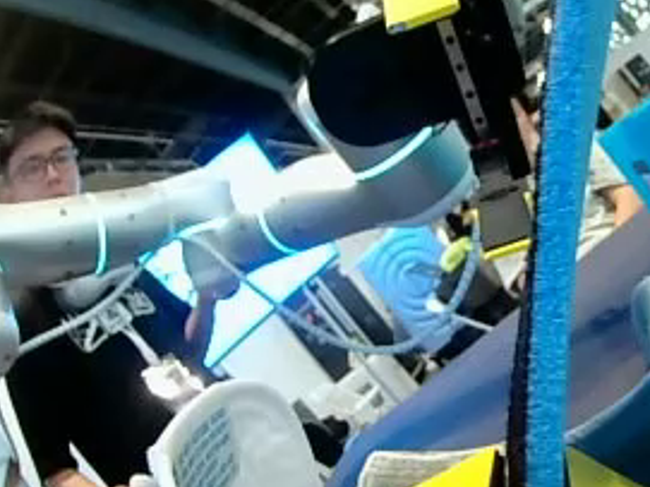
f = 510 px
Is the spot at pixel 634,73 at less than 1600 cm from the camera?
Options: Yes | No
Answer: Yes
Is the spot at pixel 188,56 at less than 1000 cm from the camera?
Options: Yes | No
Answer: Yes
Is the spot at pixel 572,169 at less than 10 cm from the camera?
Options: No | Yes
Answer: Yes
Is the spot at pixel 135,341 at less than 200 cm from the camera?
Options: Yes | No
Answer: Yes
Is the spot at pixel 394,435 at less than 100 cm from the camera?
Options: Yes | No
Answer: Yes
